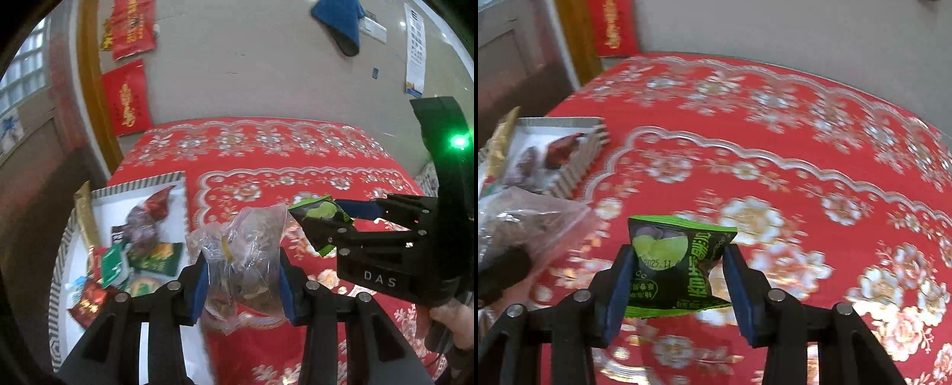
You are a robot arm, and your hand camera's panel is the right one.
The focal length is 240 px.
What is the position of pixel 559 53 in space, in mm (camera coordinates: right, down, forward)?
(-436, -412, 492)

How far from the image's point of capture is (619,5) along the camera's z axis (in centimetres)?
43.7

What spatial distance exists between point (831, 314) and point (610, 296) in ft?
0.27

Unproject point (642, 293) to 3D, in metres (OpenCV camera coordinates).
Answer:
(-0.032, 0.048, 0.100)

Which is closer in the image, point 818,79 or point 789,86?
point 789,86

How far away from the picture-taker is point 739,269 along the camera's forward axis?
0.10m

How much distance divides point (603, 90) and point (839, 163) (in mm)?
433

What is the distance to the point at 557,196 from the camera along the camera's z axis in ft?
0.68

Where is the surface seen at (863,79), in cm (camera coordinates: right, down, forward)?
(34.8, -24.7, 41.2)

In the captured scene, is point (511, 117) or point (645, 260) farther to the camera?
point (511, 117)

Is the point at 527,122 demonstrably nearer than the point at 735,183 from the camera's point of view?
No

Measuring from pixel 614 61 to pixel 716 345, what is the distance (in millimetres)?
749

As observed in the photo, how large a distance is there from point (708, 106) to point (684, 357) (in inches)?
12.82

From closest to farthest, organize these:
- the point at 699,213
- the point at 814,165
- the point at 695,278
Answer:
the point at 695,278 < the point at 699,213 < the point at 814,165

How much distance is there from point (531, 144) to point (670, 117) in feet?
0.78

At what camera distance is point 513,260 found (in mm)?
82

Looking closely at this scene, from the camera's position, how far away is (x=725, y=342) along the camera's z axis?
0.16 m

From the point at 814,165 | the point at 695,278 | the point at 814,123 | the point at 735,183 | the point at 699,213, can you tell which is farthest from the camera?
the point at 814,123

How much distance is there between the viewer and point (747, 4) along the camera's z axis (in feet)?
1.27

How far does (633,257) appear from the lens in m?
0.11

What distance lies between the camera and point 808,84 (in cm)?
42.0

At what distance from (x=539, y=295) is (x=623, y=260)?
0.502 ft

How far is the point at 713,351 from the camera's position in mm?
152
